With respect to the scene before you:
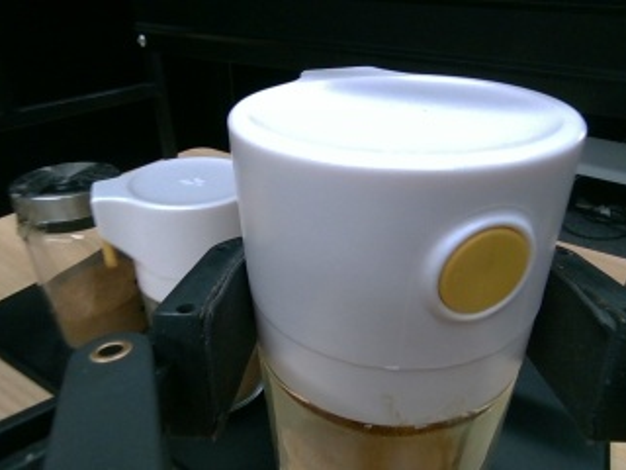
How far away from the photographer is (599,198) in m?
1.680

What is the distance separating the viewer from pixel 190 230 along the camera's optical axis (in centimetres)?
15.4

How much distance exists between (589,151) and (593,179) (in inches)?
12.42

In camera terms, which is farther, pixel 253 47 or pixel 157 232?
pixel 253 47

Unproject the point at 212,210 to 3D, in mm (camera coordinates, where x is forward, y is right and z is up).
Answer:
(154, -35, 9)

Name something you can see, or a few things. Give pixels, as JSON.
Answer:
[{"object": "white-capped jar", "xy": [405, 243]}]

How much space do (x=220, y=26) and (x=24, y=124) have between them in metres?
0.125

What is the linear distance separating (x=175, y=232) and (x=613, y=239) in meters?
1.798

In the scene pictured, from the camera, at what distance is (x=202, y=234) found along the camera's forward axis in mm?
155

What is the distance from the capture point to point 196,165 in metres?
0.184

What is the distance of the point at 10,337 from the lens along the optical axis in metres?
0.274

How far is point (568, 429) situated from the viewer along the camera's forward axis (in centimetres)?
19.7

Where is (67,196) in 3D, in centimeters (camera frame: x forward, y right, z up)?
(20.1, -11.0, 1.7)

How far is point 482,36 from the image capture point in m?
0.181

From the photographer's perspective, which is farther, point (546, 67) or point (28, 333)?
point (28, 333)

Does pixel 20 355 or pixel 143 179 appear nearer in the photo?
pixel 143 179

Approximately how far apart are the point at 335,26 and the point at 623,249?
1673 mm

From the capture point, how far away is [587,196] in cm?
169.9
